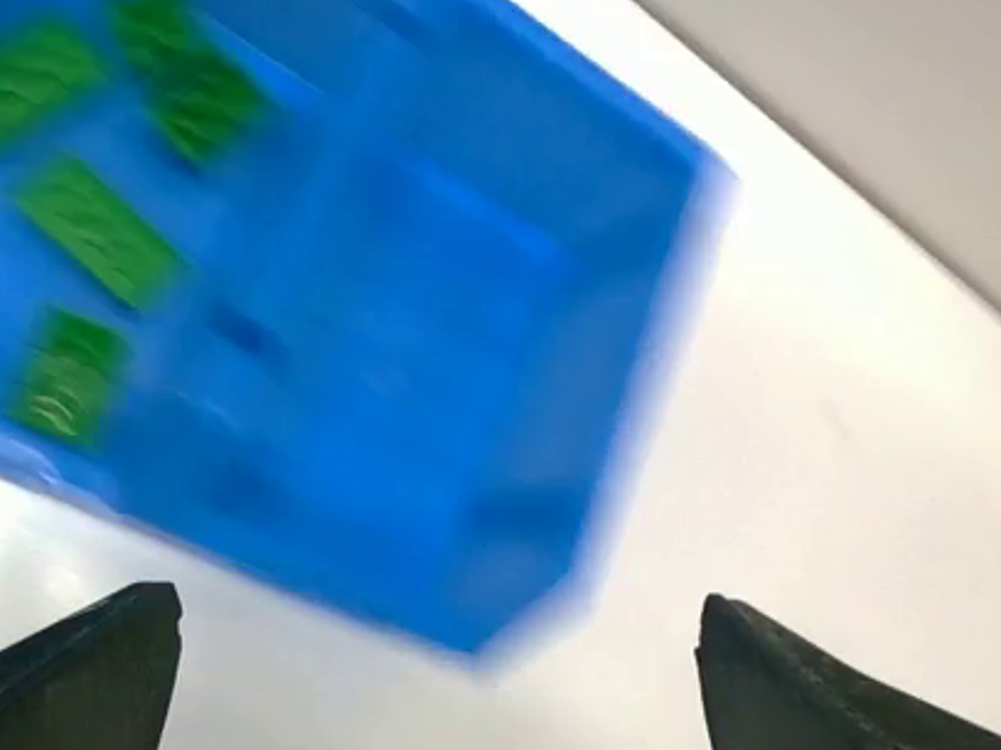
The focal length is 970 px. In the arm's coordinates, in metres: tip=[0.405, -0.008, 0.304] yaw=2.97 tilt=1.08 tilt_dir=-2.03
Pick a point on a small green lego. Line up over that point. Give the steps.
Small green lego: at (70, 377)
Spot straight below the gripper: (140, 617)
Error right in the picture: about -0.033 m
Error up in the picture: about 0.097 m
Picture right, in the arm's axes = (cos(yaw), sin(yaw)) = (cos(2.97), sin(2.97)) = (-0.985, 0.171)
Picture up, in the arm's axes = (-sin(yaw), cos(yaw)) = (-0.171, -0.985)
Move = error right * picture right + error up * picture up = -0.033 * (-0.985, 0.171) + 0.097 * (-0.171, -0.985) = (0.016, -0.101) m
New position = tip + move = (0.405, -0.008) + (0.016, -0.101) = (0.421, -0.109) m
Distance to move = sqrt(0.016^2 + (-0.101)^2) = 0.102 m
Already lined up (within 0.02 m)? 0.102 >= 0.02, so no
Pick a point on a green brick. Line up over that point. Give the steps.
Green brick: at (70, 205)
Spot straight below the gripper: (140, 617)
Error right in the picture: about -0.038 m
Error up in the picture: about 0.168 m
Picture right, in the arm's axes = (cos(yaw), sin(yaw)) = (cos(2.97), sin(2.97)) = (-0.985, 0.171)
Picture up, in the arm's axes = (-sin(yaw), cos(yaw)) = (-0.171, -0.985)
Move = error right * picture right + error up * picture up = -0.038 * (-0.985, 0.171) + 0.168 * (-0.171, -0.985) = (0.009, -0.172) m
New position = tip + move = (0.405, -0.008) + (0.009, -0.172) = (0.414, -0.180) m
Distance to move = sqrt(0.009^2 + (-0.172)^2) = 0.172 m
Already lined up (within 0.02 m)? 0.172 >= 0.02, so no
